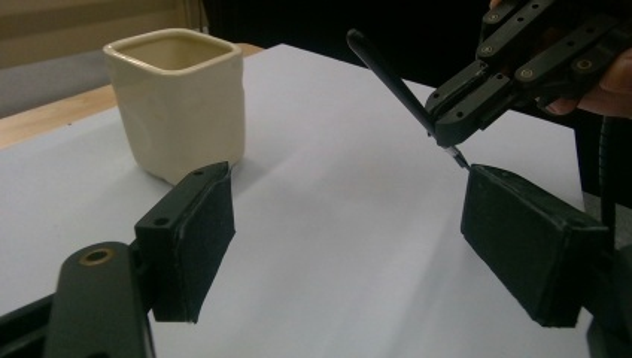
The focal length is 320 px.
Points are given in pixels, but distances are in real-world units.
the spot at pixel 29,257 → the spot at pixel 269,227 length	16.2cm
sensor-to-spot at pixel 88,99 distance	42.6cm
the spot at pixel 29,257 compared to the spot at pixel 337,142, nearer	the spot at pixel 29,257
